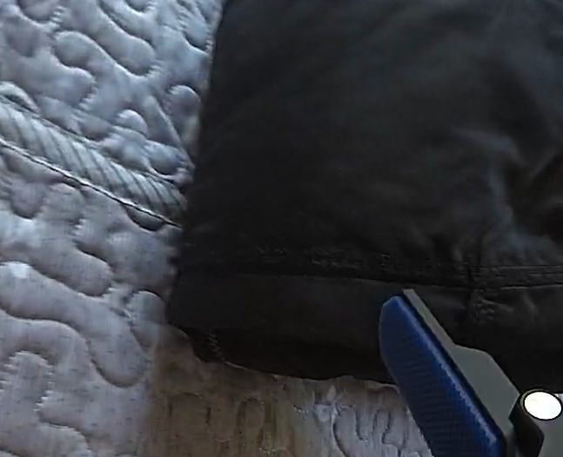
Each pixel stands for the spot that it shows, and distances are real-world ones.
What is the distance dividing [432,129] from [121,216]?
12.2 cm

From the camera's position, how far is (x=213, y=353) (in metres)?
0.213

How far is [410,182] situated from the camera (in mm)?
180

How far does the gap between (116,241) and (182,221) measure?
0.109ft

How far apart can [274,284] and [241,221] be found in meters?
0.028

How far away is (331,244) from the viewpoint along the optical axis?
0.180 m

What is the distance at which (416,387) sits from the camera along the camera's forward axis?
0.108 m

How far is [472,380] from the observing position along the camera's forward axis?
0.093 m

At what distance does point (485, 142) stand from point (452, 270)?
0.047 m

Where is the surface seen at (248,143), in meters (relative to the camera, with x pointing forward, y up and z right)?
(0.205, 0.033, -0.013)

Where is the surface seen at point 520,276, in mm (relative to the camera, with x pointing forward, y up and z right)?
(173, -19, 83)

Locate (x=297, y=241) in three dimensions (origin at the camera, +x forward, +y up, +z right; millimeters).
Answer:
(183, -4, 5)

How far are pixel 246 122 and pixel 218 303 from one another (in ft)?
0.238

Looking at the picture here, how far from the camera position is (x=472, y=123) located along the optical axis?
0.182 meters

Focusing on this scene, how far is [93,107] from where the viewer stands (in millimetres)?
202

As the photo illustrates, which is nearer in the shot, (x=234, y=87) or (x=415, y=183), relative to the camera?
(x=415, y=183)

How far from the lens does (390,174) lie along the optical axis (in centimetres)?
18.2

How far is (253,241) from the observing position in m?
0.189

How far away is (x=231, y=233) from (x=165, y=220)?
4.1 cm
